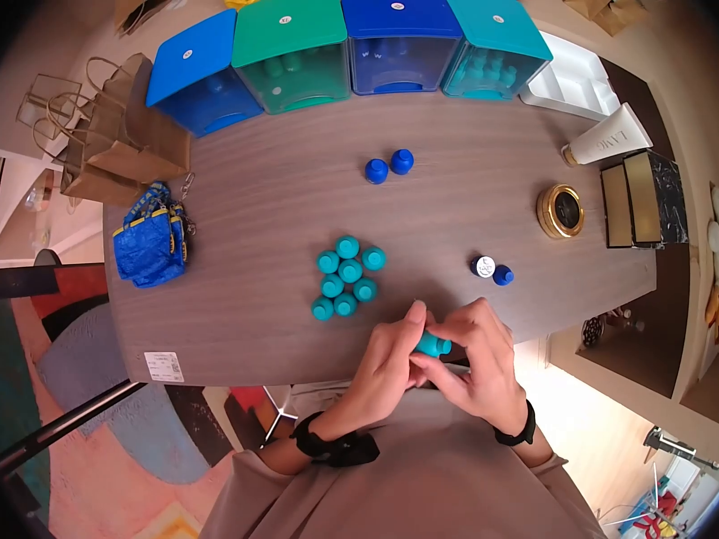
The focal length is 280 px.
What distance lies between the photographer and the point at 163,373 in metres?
0.34

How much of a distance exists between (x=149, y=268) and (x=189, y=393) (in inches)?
20.21

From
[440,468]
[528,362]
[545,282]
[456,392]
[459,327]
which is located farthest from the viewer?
[528,362]

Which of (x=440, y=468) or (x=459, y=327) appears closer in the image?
(x=459, y=327)

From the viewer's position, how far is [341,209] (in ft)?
1.04

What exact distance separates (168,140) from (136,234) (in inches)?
5.19

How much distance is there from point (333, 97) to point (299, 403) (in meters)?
0.49

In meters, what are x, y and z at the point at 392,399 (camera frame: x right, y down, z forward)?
(0.029, 0.114, 0.223)

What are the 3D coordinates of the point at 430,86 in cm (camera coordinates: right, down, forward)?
(9.3, -24.6, 30.1)

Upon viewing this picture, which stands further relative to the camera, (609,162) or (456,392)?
(609,162)

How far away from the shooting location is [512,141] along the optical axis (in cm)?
30.9

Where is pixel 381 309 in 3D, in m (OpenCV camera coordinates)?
(0.027, 0.047, 0.328)

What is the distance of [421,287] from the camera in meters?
0.32

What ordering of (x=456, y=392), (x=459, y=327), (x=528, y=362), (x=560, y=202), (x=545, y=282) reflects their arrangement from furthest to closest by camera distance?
(x=528, y=362) → (x=545, y=282) → (x=560, y=202) → (x=456, y=392) → (x=459, y=327)

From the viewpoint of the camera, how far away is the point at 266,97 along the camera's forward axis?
0.31 metres

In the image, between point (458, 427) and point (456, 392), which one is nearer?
point (456, 392)

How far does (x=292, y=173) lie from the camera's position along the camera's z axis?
0.32 m

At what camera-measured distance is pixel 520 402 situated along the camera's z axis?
248 millimetres

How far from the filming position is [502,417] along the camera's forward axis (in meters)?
0.23

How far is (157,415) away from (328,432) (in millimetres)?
523

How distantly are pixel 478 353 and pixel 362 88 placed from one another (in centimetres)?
33.5

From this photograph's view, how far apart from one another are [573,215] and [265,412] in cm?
108.3

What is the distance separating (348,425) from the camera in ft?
0.77
